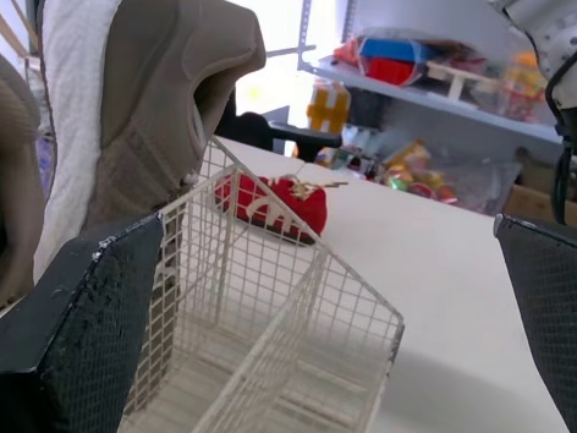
the camera and the surface at x=160, y=371 more than 30 cm apart? Yes or no?
Answer: yes
How far does the surface at x=60, y=171 lie from the point of view of this shot? In centimeters, please. Leave out the unit.
Answer: 26.3
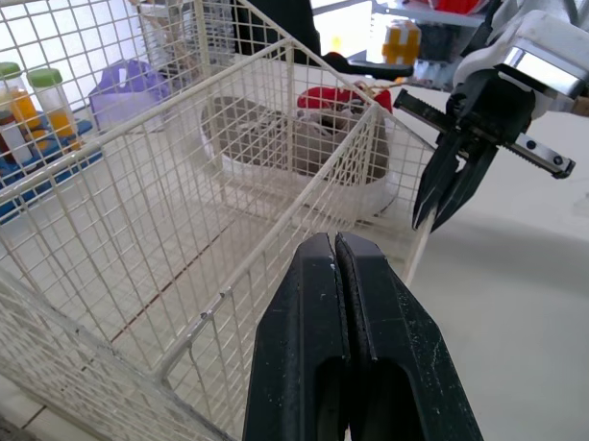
the camera and the surface at x=77, y=428 more than 20 cm apart? Yes or no?
Answer: yes
How far does the surface at x=56, y=416 lie from the point of view of this shot? In centimeters, please. Leave out the unit.
Answer: 25.9
